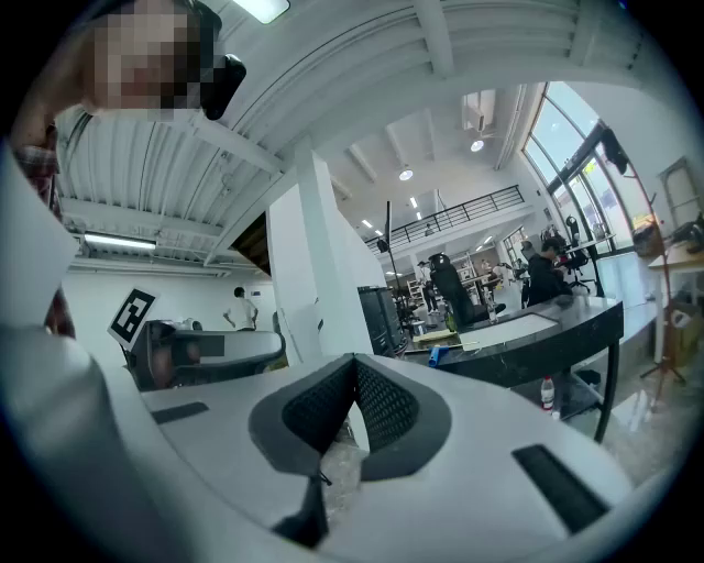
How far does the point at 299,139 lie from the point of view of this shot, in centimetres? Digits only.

141.0

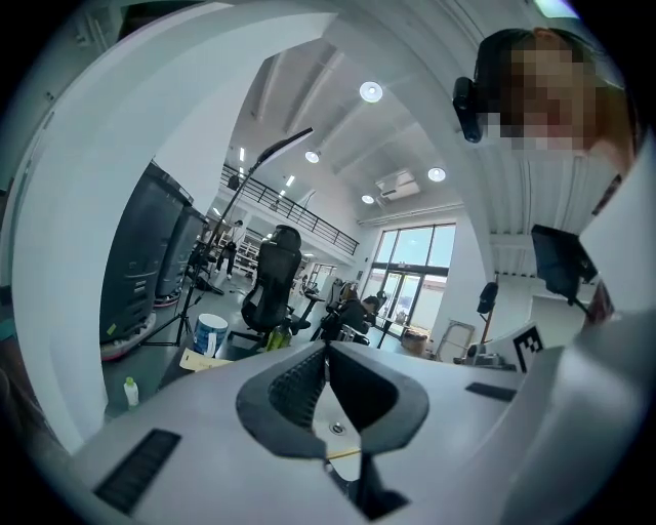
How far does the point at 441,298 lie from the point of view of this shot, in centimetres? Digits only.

394.4

